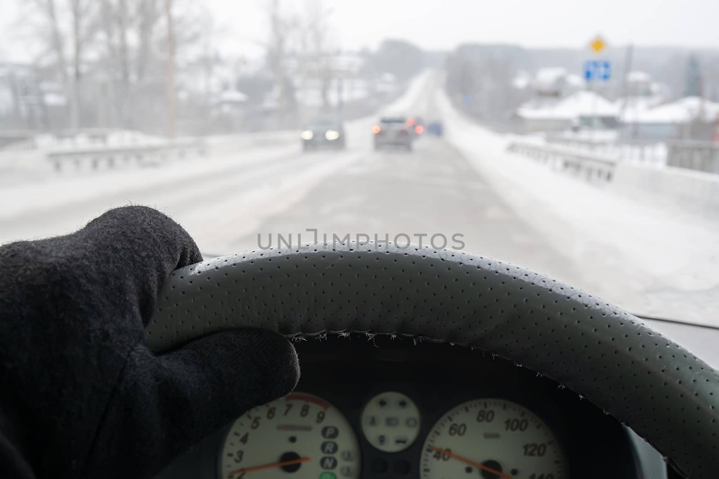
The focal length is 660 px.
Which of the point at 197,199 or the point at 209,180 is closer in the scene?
the point at 197,199

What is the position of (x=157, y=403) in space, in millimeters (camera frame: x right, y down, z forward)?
(-317, 258, 1036)

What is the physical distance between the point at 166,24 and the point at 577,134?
8937mm

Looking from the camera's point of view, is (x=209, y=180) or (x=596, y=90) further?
(x=209, y=180)

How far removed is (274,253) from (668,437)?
0.80 m

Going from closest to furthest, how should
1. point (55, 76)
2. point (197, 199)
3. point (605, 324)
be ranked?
point (605, 324) → point (197, 199) → point (55, 76)

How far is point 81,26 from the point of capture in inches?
501

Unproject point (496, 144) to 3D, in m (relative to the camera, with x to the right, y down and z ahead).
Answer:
(8.06, -5.59, 38.75)

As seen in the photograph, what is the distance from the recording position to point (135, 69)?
24219mm

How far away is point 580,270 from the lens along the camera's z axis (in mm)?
6277

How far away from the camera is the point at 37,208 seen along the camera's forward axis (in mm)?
9984

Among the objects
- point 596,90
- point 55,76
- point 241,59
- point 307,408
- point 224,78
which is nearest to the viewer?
point 307,408

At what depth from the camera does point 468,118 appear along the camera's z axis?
7144 centimetres

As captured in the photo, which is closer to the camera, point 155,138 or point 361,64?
point 361,64

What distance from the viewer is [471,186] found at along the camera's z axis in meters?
14.4

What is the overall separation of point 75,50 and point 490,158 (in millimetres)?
15669

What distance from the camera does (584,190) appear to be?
12.9 m

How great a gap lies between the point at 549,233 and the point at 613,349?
7.52 meters

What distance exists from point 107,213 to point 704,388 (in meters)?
1.14

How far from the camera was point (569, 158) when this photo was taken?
706 inches

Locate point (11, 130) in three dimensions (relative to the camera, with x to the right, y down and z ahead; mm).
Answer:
(-14569, -4552, 27641)

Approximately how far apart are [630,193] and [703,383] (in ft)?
32.3

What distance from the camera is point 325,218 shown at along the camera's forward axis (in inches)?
365
